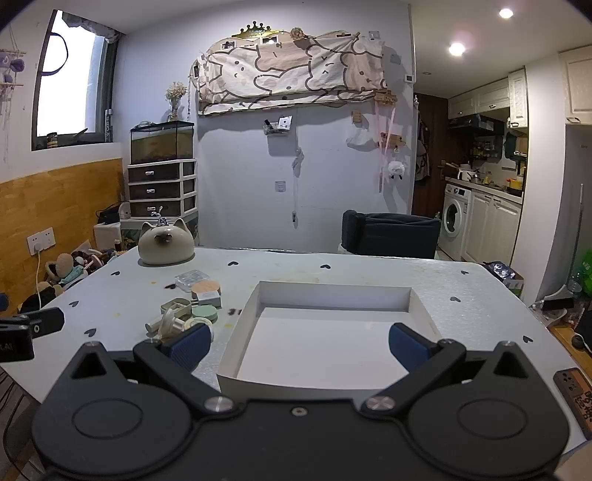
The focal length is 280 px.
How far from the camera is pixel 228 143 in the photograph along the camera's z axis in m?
1.31

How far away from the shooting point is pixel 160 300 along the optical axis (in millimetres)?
547

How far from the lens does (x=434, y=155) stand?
3.03 meters

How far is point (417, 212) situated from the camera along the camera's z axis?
3.28 meters

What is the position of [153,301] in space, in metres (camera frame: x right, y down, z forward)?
(-0.330, 0.099, 0.542)

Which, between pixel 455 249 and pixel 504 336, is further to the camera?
pixel 455 249

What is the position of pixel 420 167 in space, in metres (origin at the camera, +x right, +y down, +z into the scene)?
(1.476, -1.120, 3.100)

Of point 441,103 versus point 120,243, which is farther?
point 441,103

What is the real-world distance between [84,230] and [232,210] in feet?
2.79

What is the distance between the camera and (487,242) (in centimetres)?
208.7

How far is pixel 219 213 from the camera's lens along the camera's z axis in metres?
1.45

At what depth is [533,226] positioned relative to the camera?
142.5 cm

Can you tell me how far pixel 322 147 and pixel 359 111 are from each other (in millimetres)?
258

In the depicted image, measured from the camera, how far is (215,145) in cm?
131.9

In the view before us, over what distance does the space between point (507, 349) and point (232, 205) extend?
1.46 m

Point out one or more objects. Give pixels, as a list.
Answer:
- brown phone-like slab [575,396]

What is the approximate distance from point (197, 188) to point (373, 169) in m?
0.94

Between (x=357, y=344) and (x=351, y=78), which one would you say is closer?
(x=357, y=344)
